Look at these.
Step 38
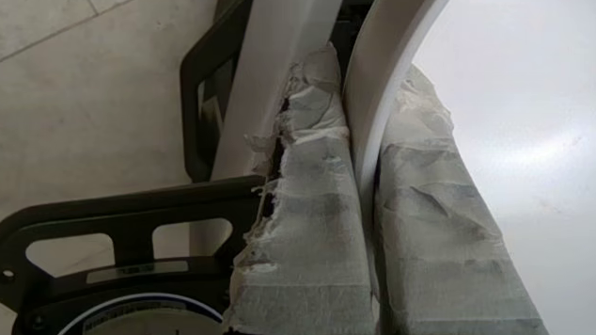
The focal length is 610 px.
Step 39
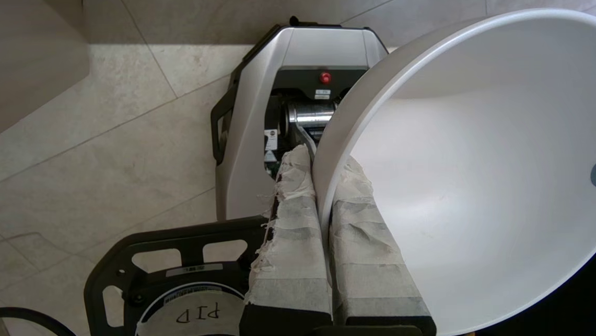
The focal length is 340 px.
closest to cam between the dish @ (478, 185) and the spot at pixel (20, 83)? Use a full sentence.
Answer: Comparing how far the dish @ (478, 185) and the spot at pixel (20, 83) are from the camera, the nearer is the dish @ (478, 185).
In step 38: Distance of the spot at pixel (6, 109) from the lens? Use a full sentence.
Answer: As far as I can tell, the spot at pixel (6, 109) is 80.9 cm from the camera.
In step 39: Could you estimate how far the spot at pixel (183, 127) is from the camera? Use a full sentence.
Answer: The z-distance from the camera to the spot at pixel (183, 127) is 108.4 cm.
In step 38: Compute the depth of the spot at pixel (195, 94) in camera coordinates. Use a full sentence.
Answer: Relative to the camera, the spot at pixel (195, 94) sits at a depth of 62.4 cm.
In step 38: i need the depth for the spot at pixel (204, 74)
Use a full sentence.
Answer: The distance from the camera to the spot at pixel (204, 74) is 61.1 cm.
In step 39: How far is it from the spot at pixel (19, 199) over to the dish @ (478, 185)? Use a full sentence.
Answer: As the crow flies, the spot at pixel (19, 199) to the dish @ (478, 185) is 131.7 cm.
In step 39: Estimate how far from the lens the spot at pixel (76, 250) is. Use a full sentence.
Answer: Looking through the camera, the spot at pixel (76, 250) is about 115.6 cm away.
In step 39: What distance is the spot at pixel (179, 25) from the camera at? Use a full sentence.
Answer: The range from the camera to the spot at pixel (179, 25) is 96.8 cm.
